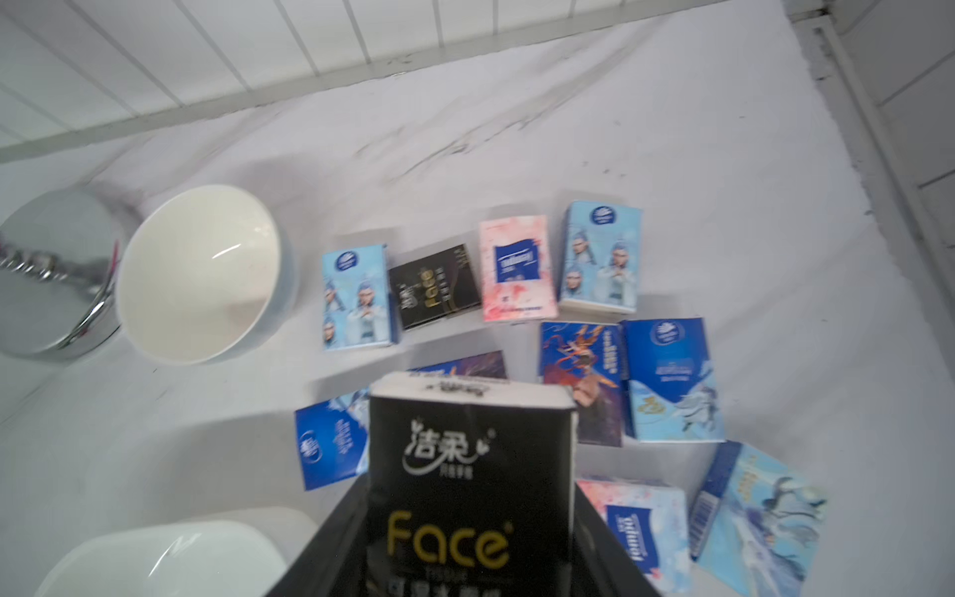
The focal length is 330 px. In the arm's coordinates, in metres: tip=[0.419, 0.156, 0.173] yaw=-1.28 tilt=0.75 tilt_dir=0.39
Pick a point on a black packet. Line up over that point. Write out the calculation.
Black packet: pixel (467, 455)
Going straight down, the gripper lands at: (467, 489)
Gap right in the picture ≈ 0.003 m
Gap up in the picture ≈ 0.013 m
Picture right, in the arm's axes = (cos(yaw), sin(yaw)) = (cos(-1.28), sin(-1.28)) = (0.287, -0.958)
Picture up, in the arm's axes = (-sin(yaw), cos(yaw)) = (0.958, 0.287)
Move = gap right × picture right + gap up × picture up = 0.003 × (0.287, -0.958) + 0.013 × (0.958, 0.287) = (0.013, 0.001) m
Target = tip + move = (0.419, 0.156) + (0.013, 0.001) = (0.432, 0.157) m
Length of the move = √(0.013² + 0.001²) = 0.013 m
Already lined up (within 0.02 m)? 0.013 < 0.02, so yes
